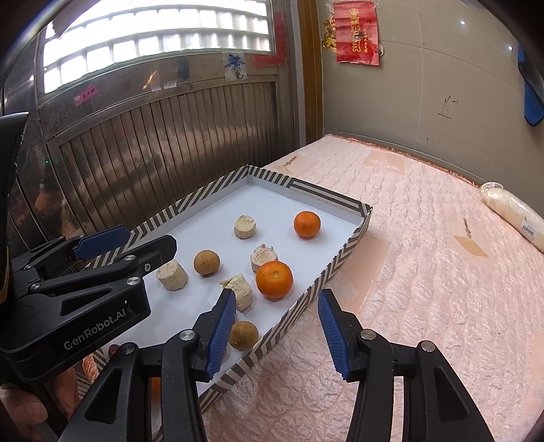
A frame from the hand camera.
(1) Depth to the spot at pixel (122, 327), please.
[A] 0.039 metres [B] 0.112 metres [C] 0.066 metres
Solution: C
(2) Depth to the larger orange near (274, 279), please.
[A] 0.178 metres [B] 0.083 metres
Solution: A
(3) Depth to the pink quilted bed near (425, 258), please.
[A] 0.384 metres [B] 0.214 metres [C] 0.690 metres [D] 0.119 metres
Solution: B
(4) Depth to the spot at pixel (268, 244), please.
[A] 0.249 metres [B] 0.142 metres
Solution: A
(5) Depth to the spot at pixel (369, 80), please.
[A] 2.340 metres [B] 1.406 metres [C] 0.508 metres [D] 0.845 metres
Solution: C
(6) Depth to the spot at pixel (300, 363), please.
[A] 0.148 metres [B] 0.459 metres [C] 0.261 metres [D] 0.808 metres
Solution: A
